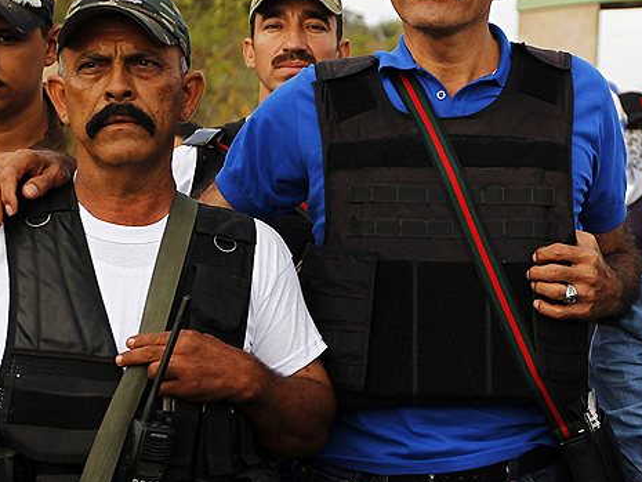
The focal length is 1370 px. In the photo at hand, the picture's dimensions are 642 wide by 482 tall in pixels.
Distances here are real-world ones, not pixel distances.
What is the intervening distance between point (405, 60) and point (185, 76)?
503mm

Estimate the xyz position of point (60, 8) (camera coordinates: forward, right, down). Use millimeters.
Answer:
(18804, -3521, -3144)

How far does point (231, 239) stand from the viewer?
2.96 m

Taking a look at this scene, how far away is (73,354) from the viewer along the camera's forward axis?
2.80 meters

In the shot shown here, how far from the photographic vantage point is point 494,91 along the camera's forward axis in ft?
10.4

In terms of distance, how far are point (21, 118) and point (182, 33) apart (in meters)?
0.82

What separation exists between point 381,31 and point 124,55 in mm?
35005

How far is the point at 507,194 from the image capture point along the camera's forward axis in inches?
120

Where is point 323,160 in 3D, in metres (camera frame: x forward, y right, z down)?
(3.12, 0.01, -0.18)

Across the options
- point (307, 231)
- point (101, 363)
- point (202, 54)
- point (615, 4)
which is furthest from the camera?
point (615, 4)

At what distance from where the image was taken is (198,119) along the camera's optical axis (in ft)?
65.6

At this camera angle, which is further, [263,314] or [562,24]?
[562,24]

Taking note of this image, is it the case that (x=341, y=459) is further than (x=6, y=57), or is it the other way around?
(x=6, y=57)

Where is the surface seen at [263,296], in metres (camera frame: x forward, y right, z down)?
(2.97, -0.12, 0.12)

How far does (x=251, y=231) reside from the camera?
299cm

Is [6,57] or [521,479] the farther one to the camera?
[6,57]

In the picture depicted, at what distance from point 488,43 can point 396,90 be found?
255 mm

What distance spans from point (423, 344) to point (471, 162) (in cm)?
42

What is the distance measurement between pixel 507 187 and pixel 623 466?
802mm

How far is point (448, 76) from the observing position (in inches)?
125

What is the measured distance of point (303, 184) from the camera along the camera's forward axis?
325 centimetres

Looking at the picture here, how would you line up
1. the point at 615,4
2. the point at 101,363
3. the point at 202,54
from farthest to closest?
the point at 615,4 > the point at 202,54 > the point at 101,363

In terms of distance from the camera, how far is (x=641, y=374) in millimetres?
3355
